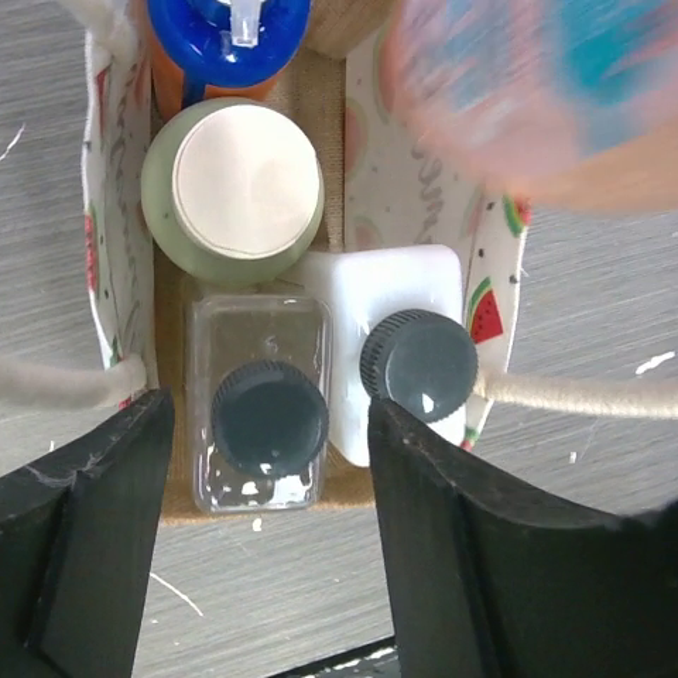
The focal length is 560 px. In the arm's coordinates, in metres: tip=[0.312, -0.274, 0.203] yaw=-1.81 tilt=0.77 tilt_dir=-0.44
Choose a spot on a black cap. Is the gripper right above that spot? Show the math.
Black cap: pixel (269, 410)
Going straight down, the gripper lands at: (261, 394)
Gap right in the image ≈ 0.002 m
Gap up in the image ≈ -0.005 m
Image right, in the arm's axes = (cos(yaw), sin(yaw)) = (cos(-1.81), sin(-1.81)) = (-0.237, -0.972)
Image up, in the arm's axes = (-sin(yaw), cos(yaw)) = (0.972, -0.237)
Move = gap right × image right + gap up × image up = 0.002 × (-0.237, -0.972) + (-0.005) × (0.972, -0.237) = (-0.005, -0.001) m
Goal = tip + move = (0.312, -0.274) + (-0.005, -0.001) = (0.307, -0.275) m
Distance to move = √((-0.005)² + (-0.001)²) = 0.005 m
Lined up (within 0.02 m)? 0.005 < 0.02, so yes
